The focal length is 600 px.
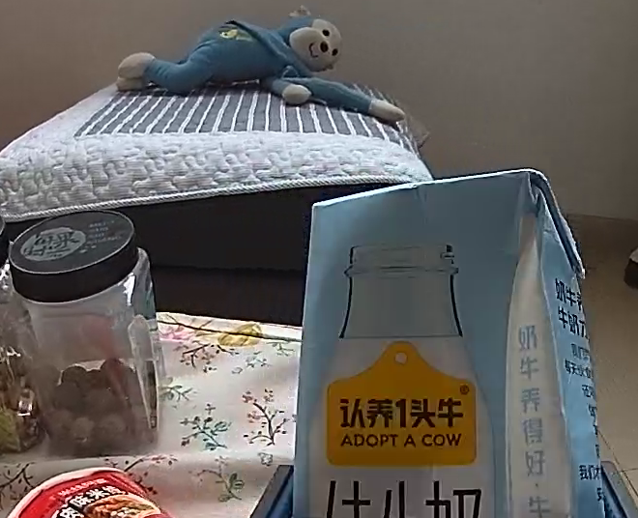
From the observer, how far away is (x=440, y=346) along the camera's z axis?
100 millimetres

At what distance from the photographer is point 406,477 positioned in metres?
0.094

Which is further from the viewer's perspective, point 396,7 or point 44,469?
point 396,7

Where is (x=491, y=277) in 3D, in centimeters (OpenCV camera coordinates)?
(3.0, 0.3, 10.0)

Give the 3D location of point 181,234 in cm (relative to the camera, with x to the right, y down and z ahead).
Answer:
(-15.7, -3.0, 66.5)

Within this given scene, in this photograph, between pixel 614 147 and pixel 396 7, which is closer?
pixel 396 7

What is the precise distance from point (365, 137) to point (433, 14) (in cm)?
59.5

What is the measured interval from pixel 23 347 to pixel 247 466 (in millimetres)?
176

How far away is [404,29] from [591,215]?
655mm

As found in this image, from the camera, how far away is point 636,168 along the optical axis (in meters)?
1.313

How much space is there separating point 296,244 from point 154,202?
167mm

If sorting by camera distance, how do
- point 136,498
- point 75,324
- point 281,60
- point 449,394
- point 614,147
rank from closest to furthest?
point 449,394
point 136,498
point 75,324
point 281,60
point 614,147

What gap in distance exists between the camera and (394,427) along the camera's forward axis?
0.320ft

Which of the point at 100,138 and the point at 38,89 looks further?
the point at 38,89

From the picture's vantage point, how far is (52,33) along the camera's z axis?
111.1 cm

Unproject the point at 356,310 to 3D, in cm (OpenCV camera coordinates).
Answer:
(0.7, 0.9, 10.8)

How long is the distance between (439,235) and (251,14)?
1152 mm

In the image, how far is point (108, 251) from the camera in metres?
0.361

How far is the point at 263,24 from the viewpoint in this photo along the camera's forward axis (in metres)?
1.144

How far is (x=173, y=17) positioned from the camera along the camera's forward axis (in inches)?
44.30

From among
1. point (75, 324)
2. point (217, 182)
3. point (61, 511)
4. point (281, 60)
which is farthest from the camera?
point (281, 60)

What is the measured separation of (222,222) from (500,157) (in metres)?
0.843

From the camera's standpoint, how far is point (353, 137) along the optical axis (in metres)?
0.700
